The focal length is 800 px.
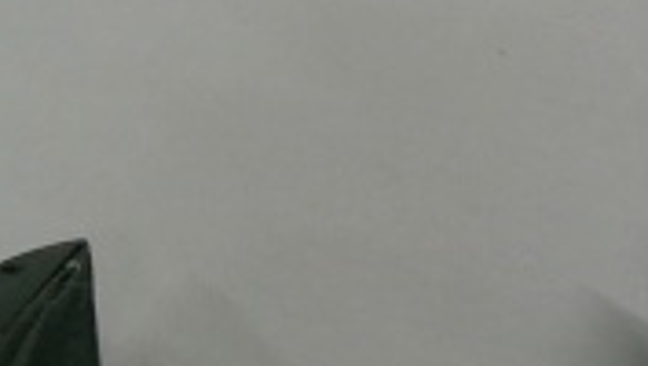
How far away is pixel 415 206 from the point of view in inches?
4.73

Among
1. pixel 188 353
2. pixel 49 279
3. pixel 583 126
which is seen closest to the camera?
pixel 49 279

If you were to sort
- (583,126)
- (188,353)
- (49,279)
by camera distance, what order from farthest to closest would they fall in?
(583,126) → (188,353) → (49,279)

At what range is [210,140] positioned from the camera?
0.126 m

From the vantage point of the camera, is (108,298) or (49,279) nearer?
(49,279)

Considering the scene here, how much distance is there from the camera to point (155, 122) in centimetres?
12.8

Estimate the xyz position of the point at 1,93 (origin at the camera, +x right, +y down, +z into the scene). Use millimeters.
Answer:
(-53, -15, 131)

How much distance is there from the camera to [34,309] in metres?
0.076

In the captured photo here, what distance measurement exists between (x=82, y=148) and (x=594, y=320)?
0.081 m

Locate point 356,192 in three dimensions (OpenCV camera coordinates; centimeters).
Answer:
(0.5, 0.2, 12.1)

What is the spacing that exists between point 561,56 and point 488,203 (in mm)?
33

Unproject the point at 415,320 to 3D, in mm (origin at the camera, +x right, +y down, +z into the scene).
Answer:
(13, 19, 110)

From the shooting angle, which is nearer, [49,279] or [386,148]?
[49,279]

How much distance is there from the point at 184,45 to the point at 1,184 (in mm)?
38

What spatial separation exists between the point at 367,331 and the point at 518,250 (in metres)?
0.026

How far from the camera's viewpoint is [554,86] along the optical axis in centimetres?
13.3

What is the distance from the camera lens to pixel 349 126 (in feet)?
0.420

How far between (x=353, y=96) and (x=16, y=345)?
0.074 metres

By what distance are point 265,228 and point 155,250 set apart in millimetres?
16

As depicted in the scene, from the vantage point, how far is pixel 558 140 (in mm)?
127

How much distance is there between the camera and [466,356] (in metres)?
0.107

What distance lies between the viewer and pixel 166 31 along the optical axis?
0.139 meters

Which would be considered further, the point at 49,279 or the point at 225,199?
the point at 225,199
